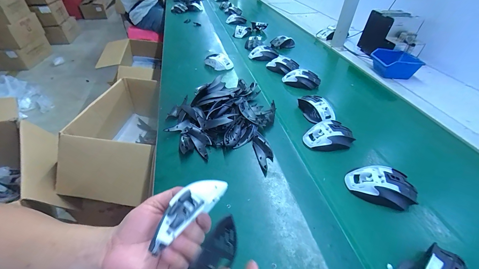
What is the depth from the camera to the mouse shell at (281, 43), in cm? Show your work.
Edges: (270, 43), (294, 41)
Real span parallel to the image plane ≈ 10.4 cm
Span in pixels = √((294 − 270)² + (43 − 41)²) = 24 px
Focal length ≈ 210 px
Depth = focal length × real span / span in pixels = 210 × 10.4 / 24 = 91.0 cm
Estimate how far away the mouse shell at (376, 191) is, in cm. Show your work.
Edges: (345, 175), (417, 195)
Real span parallel to the image plane ≈ 13.8 cm
Span in pixels = √((417 − 345)² + (195 − 175)²) = 75 px
Depth = focal length × real span / span in pixels = 210 × 13.8 / 75 = 38.6 cm
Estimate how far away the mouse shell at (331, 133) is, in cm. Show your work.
Edges: (302, 139), (352, 132)
Real span parallel to the image plane ≈ 11.5 cm
Span in pixels = √((352 − 302)² + (139 − 132)²) = 50 px
Depth = focal length × real span / span in pixels = 210 × 11.5 / 50 = 48.3 cm
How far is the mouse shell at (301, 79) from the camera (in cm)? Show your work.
Edges: (283, 75), (319, 84)
Real span parallel to the image plane ≈ 11.6 cm
Span in pixels = √((319 − 283)² + (84 − 75)²) = 37 px
Depth = focal length × real span / span in pixels = 210 × 11.6 / 37 = 65.8 cm
